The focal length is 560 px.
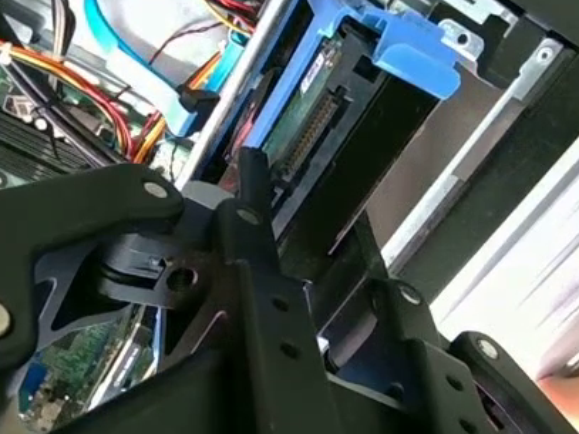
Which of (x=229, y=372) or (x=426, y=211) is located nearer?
(x=229, y=372)

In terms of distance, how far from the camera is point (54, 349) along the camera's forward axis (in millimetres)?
425

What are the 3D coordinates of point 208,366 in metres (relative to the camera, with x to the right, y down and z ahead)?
(-0.012, 0.022, 0.081)

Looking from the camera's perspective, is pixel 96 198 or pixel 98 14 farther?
pixel 98 14

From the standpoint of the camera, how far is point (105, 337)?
0.42 metres

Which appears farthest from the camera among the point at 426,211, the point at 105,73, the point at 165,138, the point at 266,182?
the point at 105,73

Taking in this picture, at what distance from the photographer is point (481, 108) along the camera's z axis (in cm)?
19.8

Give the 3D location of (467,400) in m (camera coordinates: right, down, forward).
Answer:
(0.029, 0.030, 0.093)

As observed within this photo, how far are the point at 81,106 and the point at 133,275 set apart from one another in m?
0.24

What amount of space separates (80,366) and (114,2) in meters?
0.27

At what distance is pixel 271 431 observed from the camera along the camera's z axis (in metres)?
0.07

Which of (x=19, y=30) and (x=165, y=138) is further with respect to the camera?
(x=19, y=30)

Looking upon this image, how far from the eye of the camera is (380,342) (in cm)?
11.5

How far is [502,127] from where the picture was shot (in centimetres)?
19.0

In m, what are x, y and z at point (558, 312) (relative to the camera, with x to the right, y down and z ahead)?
(0.204, 0.073, 0.436)

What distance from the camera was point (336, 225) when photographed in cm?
14.9

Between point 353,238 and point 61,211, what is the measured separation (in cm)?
7.9

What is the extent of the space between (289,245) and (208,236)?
4.1cm

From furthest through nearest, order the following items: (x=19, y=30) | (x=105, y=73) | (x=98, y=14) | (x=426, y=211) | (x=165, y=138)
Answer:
(x=105, y=73) → (x=19, y=30) → (x=165, y=138) → (x=426, y=211) → (x=98, y=14)

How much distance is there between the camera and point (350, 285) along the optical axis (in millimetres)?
135

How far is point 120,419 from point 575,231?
404mm

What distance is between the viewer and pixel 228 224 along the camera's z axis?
11.1 centimetres

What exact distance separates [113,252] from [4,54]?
182 mm
